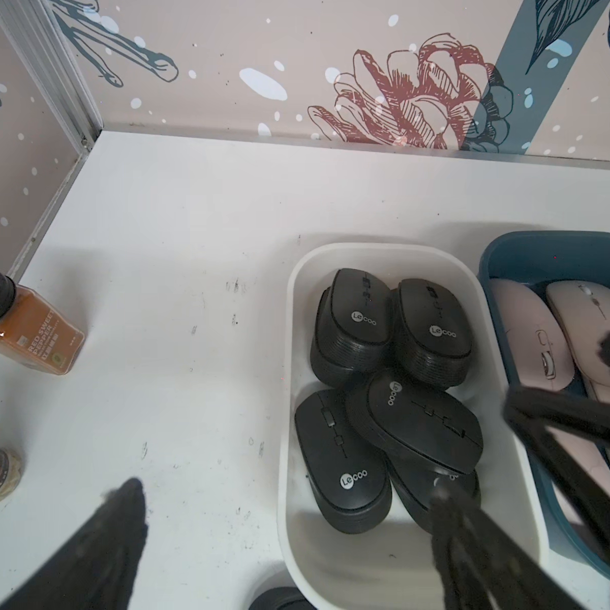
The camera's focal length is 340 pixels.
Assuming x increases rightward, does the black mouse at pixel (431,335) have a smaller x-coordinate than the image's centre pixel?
no
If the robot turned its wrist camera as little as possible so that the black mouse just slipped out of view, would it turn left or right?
left
